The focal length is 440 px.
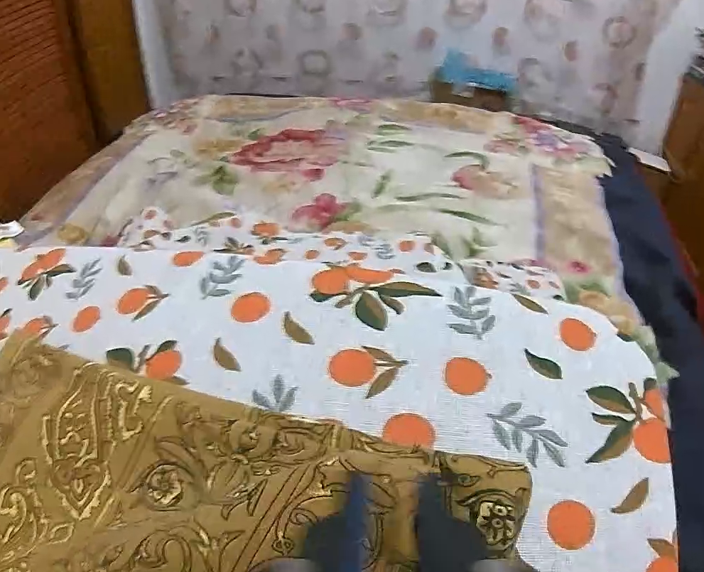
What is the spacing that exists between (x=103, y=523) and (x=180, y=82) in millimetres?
2277

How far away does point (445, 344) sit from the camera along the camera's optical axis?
0.600ft

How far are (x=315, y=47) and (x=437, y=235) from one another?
4.779 feet

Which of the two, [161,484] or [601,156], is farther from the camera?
[601,156]

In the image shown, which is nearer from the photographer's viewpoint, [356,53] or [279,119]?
[279,119]

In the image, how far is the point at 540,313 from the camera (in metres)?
0.196

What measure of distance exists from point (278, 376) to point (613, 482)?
0.142 metres

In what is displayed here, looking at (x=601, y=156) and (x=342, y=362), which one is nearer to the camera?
(x=342, y=362)

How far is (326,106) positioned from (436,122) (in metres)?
0.318

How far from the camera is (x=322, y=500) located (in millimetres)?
124

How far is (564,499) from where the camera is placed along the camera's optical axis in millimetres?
132

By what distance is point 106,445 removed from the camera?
147 millimetres

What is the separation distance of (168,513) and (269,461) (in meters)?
0.041

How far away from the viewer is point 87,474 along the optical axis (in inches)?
5.44

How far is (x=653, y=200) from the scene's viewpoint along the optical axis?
2.824ft

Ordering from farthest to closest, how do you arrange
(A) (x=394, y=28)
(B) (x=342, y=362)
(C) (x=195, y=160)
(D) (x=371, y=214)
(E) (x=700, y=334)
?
(A) (x=394, y=28) → (C) (x=195, y=160) → (D) (x=371, y=214) → (E) (x=700, y=334) → (B) (x=342, y=362)

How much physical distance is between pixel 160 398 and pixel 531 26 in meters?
1.883

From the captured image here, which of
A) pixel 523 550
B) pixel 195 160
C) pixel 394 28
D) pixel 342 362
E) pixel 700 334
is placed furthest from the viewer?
pixel 394 28

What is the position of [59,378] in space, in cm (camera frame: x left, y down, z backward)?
(13.8, 3.5, -17.0)

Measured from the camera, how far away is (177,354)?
0.607 feet

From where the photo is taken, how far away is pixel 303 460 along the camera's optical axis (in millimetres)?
138

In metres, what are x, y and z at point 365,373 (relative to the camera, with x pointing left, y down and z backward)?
(-0.005, 0.035, -0.174)

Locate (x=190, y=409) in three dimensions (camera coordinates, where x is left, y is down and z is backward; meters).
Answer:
(0.063, 0.045, -0.158)
